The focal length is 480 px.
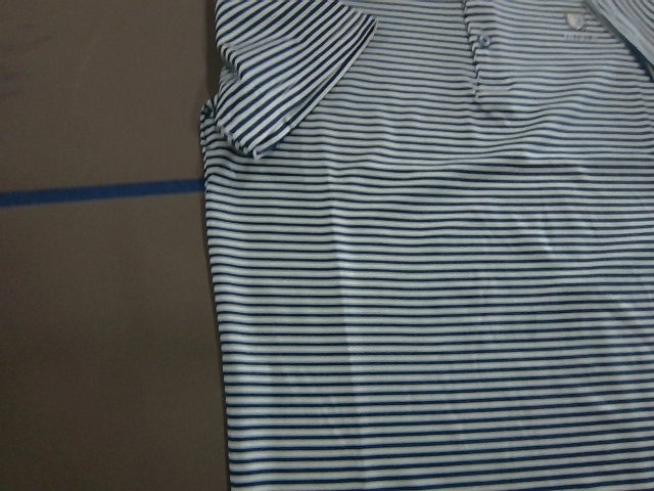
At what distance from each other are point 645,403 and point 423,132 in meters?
0.241

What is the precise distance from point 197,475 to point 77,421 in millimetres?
74

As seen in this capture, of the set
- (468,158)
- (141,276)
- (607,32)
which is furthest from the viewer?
(607,32)

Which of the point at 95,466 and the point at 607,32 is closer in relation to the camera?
the point at 95,466

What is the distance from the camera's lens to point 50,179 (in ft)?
0.993

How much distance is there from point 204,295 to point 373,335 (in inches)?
4.30

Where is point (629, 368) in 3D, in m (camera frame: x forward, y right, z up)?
(0.324, 0.207, -0.083)

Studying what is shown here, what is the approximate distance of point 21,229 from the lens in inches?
11.49

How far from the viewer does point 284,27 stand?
0.356 meters

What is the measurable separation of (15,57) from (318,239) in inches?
9.45

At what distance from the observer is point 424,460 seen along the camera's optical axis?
28.7cm

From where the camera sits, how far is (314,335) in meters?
0.298

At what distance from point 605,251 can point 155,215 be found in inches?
12.47

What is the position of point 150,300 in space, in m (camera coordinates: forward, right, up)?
(0.292, -0.109, -0.032)

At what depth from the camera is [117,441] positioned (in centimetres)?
26.9

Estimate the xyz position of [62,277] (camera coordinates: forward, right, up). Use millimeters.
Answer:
(288, -161, -18)

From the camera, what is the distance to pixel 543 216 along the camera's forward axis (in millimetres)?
346

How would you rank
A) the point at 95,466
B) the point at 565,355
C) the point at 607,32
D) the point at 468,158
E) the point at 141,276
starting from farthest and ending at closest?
the point at 607,32, the point at 468,158, the point at 565,355, the point at 141,276, the point at 95,466

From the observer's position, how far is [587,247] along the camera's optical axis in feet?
1.132

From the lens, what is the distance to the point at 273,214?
1.035 feet

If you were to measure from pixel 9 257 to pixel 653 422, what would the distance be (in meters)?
0.427

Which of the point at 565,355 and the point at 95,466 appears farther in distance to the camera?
the point at 565,355

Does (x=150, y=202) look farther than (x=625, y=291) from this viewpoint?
No
